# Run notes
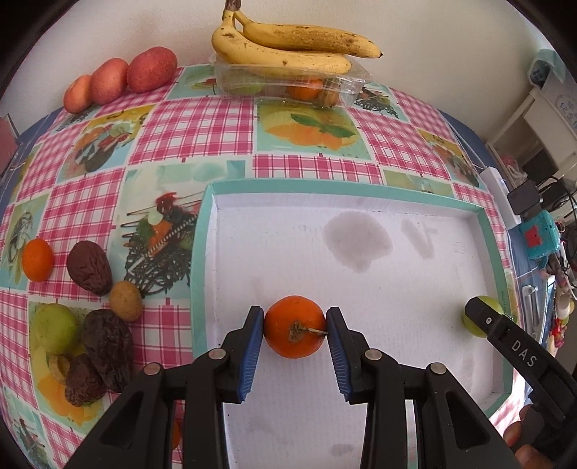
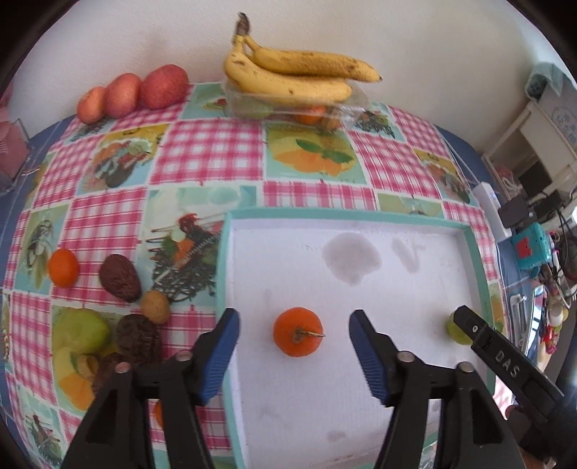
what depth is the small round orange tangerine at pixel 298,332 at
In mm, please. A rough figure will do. 137 mm.
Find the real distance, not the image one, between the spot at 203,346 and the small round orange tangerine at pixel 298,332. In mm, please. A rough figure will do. 69 mm.
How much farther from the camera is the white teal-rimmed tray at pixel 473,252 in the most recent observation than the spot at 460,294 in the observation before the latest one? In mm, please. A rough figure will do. 43 mm.
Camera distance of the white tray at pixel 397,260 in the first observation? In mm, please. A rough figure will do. 167 mm.
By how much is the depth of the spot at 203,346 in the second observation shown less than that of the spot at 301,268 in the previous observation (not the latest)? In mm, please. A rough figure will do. 68 mm.
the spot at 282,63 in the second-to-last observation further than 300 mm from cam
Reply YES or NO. NO.
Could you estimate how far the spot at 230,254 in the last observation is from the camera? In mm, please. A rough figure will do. 173 mm.
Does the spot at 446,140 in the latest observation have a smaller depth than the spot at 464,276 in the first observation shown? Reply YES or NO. NO.
